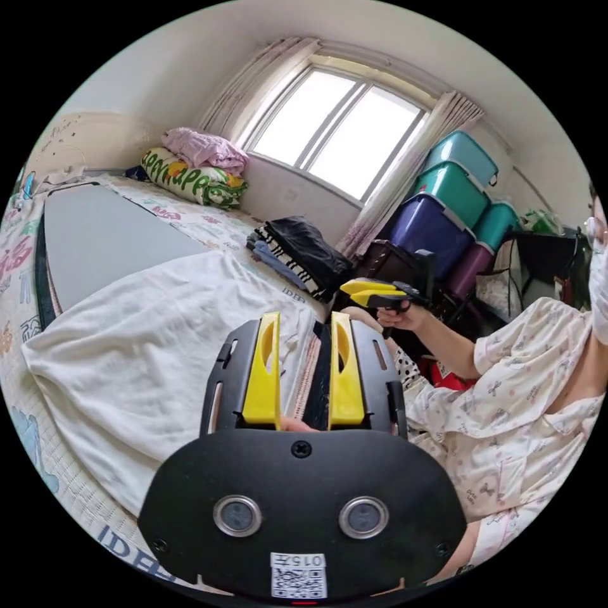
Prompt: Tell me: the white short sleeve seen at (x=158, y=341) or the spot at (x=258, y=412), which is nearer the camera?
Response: The spot at (x=258, y=412) sits closer.

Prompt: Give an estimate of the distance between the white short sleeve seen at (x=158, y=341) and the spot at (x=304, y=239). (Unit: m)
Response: Around 0.904 m.

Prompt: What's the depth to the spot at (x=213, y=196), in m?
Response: The camera is 1.460 m from the spot at (x=213, y=196).

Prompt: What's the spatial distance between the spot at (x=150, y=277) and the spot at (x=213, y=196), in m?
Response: roughly 1.638 m

